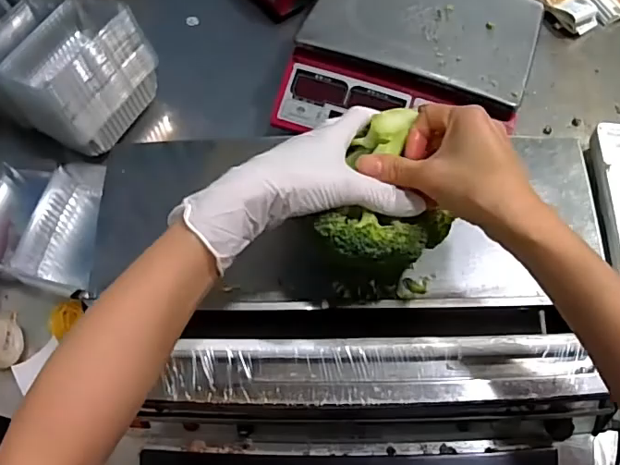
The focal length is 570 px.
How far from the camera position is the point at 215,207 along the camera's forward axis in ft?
1.100

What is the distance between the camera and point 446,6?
70.1 cm

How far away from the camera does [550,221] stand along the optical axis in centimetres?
31.8

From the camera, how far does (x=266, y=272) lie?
0.507 metres

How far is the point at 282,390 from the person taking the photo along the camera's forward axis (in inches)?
17.82

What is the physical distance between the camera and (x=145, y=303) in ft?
1.047

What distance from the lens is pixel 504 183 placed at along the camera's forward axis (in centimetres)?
32.9

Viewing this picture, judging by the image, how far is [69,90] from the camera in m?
0.635

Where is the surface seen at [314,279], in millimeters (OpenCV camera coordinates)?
(4, 41, 497)

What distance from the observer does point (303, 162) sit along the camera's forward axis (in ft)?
1.213
